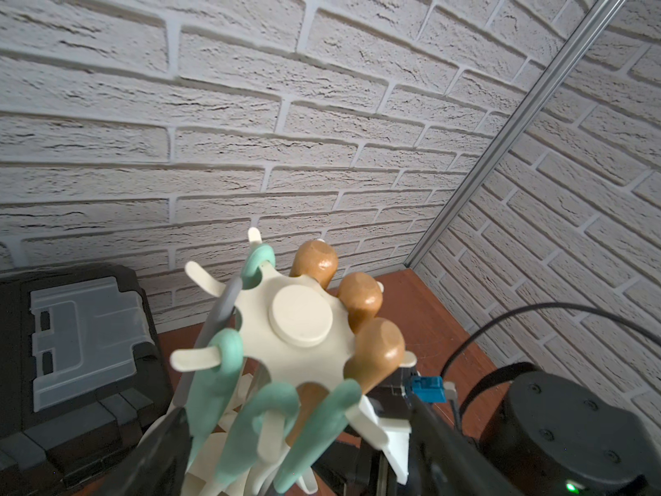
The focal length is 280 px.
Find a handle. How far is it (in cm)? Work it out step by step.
Position in the image: (310, 252)
Endpoints: (295, 254), (336, 269)
Span in the image = sqrt((336 - 295)^2 + (269 - 254)^2) = 44 px
True span ≈ 2.2 cm
Distance from the camera = focal length * true span / span in the image = 280 * 2.2 / 44 = 14.0 cm
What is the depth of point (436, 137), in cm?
54.7
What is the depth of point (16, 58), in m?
0.229
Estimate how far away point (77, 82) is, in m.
0.255
